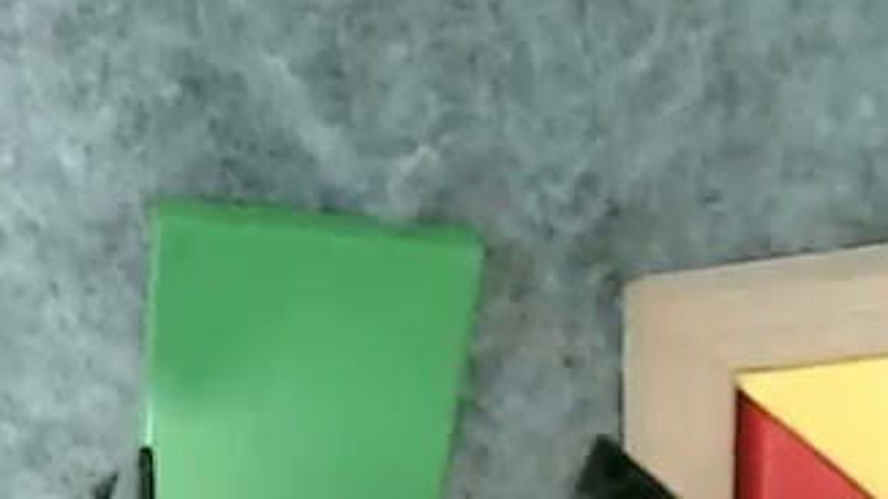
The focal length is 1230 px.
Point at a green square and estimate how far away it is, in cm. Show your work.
Position in the image: (306, 336)
Opposite edges: (147, 356), (460, 381)
Size in the image = sqrt((460 - 147)^2 + (381 - 356)^2) = 314 px
True size ≈ 3.6 cm
Depth = focal length * true size / size in the image = 1230 * 3.6 / 314 = 14.1 cm
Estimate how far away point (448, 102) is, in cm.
14.0
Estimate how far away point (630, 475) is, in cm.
12.2
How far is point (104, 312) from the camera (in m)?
0.147
